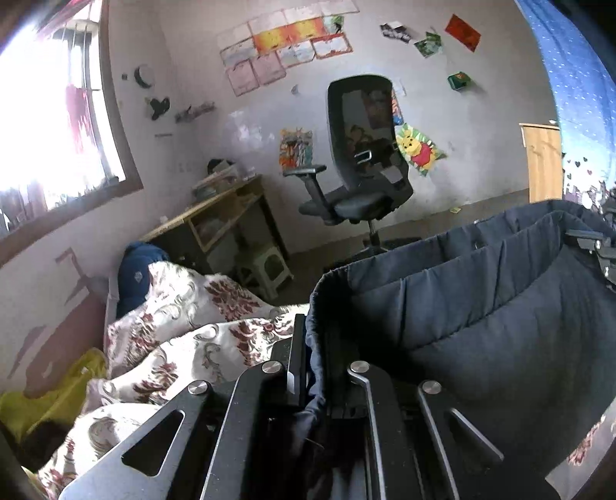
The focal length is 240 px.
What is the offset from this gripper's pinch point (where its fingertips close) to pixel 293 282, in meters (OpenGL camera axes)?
(-0.100, -0.122, -1.419)

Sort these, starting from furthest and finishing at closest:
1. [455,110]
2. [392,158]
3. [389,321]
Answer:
[455,110] → [392,158] → [389,321]

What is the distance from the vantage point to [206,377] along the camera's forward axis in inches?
12.66

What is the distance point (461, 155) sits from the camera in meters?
1.486

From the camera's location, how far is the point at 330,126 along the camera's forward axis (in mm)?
736

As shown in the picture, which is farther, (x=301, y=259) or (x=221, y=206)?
(x=301, y=259)

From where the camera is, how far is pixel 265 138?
1.551 meters

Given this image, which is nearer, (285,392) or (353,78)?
(285,392)

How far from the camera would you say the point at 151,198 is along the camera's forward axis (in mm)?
983

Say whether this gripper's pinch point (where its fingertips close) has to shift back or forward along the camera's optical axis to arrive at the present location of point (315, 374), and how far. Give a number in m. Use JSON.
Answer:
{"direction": "back", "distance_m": 0.050}

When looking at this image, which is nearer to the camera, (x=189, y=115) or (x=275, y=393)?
(x=275, y=393)

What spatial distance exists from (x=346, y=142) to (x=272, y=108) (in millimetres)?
1023

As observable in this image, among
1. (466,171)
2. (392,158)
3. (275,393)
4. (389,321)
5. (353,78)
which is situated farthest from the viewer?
(466,171)

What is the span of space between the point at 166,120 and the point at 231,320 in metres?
1.466

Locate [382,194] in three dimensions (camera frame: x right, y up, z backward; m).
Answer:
(0.296, 0.259, -0.892)

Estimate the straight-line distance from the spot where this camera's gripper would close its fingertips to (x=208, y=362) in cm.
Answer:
31.8

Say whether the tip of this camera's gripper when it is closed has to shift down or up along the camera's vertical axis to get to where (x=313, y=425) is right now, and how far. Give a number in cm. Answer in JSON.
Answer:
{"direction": "down", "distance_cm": 2.1}

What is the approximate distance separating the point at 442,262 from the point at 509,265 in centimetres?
5.3

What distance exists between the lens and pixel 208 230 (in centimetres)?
85.2

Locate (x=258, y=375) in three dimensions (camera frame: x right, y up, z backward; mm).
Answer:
(-18, -41, -75)

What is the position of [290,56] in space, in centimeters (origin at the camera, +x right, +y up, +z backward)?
(-13.4, 148.2, -125.1)

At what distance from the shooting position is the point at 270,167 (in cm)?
164.8

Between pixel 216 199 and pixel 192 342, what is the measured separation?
2.176 ft

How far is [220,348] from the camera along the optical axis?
1.329 feet

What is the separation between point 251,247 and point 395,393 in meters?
1.539

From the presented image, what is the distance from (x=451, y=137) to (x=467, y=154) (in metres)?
0.201

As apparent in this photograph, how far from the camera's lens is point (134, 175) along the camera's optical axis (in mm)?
880
